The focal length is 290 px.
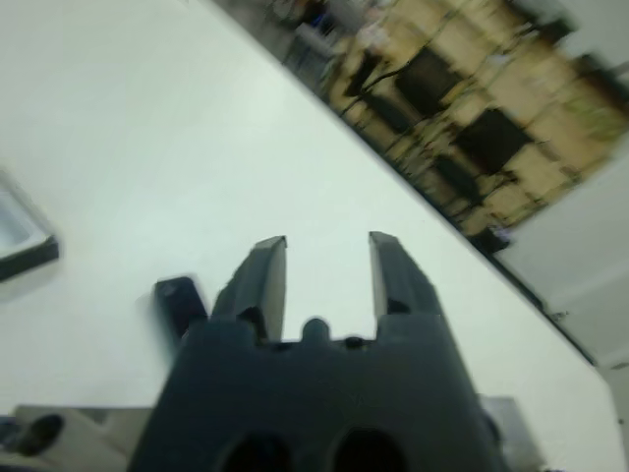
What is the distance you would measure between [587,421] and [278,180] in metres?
0.611

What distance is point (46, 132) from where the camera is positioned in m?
0.242

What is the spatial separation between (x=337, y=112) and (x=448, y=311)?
2999 mm

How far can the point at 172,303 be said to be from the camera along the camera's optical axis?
19.9 cm

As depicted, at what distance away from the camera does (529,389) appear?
41.2 cm

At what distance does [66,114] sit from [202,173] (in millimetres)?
127

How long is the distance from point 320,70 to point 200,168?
10.511 feet

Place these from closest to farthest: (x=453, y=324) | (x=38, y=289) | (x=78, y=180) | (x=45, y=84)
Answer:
(x=38, y=289)
(x=78, y=180)
(x=45, y=84)
(x=453, y=324)

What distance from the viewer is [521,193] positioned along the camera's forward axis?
2.720 meters

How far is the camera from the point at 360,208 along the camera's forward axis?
457 millimetres

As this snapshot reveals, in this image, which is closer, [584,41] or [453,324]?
[453,324]

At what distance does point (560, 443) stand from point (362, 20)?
10.445ft

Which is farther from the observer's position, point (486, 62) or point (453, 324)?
point (486, 62)

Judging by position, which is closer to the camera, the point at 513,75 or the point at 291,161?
the point at 291,161

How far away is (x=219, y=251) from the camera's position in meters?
0.266

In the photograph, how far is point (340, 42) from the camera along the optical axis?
2.806m

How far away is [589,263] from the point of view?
2.567 metres

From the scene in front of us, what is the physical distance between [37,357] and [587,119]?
3.470 m

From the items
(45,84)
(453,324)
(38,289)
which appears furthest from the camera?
(453,324)

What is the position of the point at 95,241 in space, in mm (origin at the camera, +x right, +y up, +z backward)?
(-168, 8, -213)

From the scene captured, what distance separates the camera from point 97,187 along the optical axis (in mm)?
239

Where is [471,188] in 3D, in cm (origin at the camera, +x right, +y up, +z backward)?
(125.0, 54.5, -248.1)

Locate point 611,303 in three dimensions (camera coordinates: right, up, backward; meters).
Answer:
(2.569, -0.456, -2.548)
